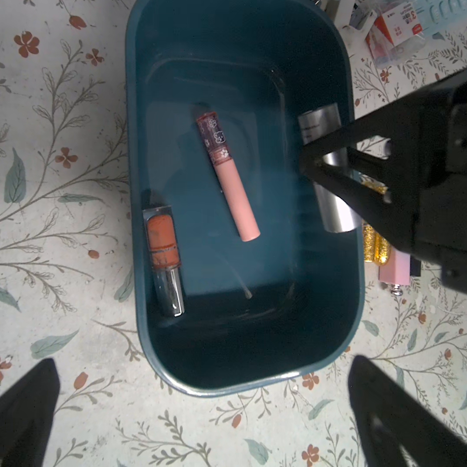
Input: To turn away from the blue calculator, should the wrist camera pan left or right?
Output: left
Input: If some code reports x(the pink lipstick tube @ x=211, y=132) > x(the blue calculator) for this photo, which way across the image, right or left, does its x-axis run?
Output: left
